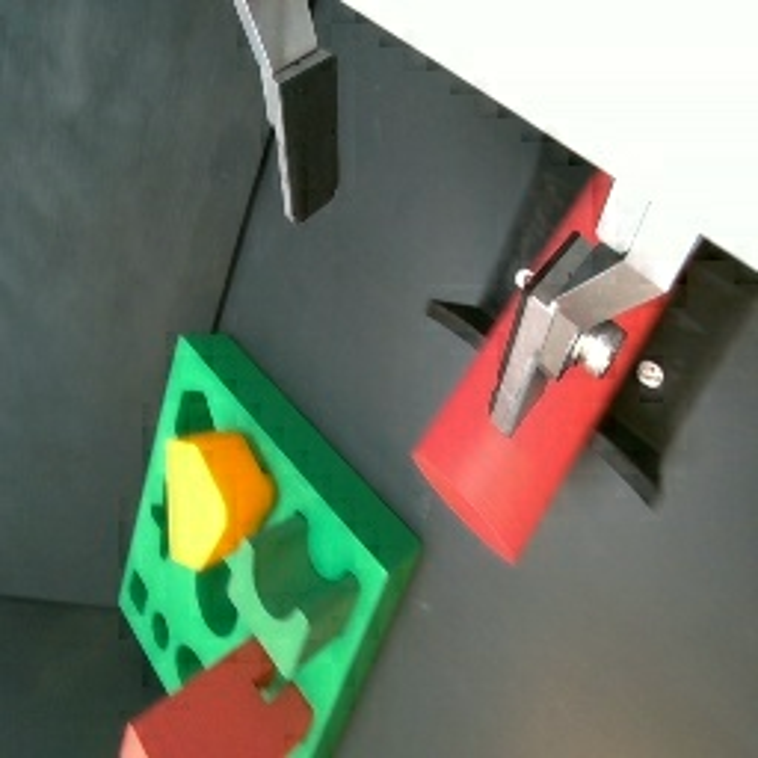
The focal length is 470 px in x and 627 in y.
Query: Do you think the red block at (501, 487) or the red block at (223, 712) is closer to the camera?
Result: The red block at (501, 487).
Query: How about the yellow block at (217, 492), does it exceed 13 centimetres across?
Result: No.
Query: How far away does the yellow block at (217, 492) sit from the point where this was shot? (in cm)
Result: Approx. 29.1 centimetres.
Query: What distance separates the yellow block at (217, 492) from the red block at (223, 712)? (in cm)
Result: Approx. 10.7 centimetres.
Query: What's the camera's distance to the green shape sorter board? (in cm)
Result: Approx. 30.8 centimetres.
